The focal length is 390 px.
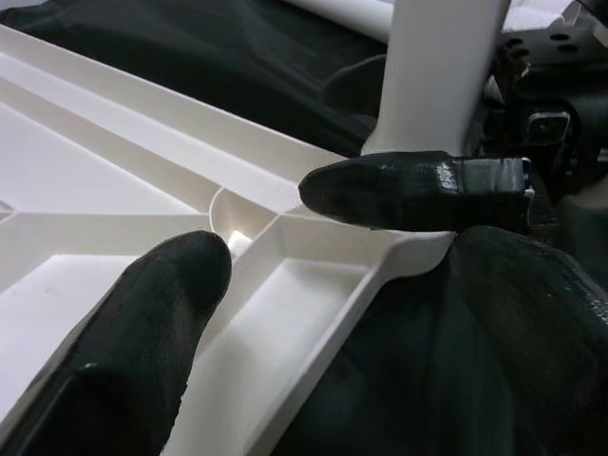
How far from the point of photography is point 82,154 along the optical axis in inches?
9.77

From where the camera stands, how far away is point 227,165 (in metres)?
0.217

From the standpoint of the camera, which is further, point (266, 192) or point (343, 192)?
point (266, 192)

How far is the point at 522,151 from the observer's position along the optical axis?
134 mm

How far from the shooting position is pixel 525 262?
0.241 feet

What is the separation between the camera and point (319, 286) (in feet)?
0.549

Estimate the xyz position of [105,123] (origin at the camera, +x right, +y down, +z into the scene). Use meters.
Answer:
(-0.131, -0.068, 0.249)

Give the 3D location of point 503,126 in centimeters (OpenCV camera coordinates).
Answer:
(6.9, -3.6, 13.6)

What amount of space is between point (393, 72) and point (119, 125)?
18.8cm

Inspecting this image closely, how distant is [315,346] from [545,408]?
8.5 cm

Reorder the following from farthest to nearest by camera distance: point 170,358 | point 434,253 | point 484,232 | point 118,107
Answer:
point 118,107
point 434,253
point 484,232
point 170,358

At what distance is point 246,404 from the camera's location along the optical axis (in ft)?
0.434

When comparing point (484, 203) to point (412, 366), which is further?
point (412, 366)

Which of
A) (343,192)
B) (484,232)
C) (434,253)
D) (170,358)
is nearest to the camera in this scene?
(170,358)

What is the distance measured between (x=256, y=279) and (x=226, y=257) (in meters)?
0.071

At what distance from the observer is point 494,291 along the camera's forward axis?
0.080 metres

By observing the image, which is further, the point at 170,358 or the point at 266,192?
the point at 266,192

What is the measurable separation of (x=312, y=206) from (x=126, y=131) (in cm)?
17.3

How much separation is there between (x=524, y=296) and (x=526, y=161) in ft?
0.183

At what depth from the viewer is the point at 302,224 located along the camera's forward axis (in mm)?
159

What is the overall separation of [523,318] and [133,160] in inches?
8.80

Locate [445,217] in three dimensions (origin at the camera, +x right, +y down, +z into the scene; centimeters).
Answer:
(4.0, -0.3, 11.3)

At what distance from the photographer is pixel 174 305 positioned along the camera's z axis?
0.070 meters
